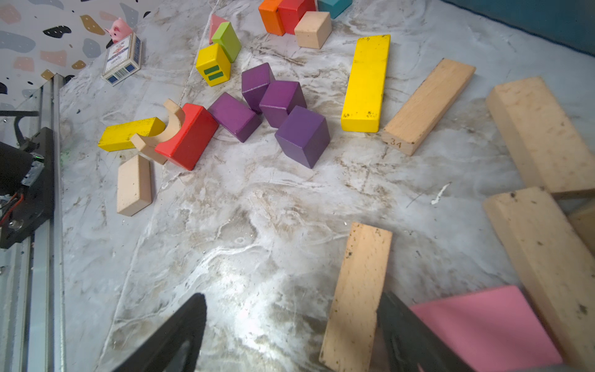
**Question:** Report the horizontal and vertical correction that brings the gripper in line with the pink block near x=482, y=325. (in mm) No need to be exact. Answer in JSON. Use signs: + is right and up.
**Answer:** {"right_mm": 89, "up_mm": -11}

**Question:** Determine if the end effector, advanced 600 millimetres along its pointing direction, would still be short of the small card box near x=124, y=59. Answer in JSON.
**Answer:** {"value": false}

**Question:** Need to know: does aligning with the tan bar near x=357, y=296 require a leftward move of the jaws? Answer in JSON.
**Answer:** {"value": false}

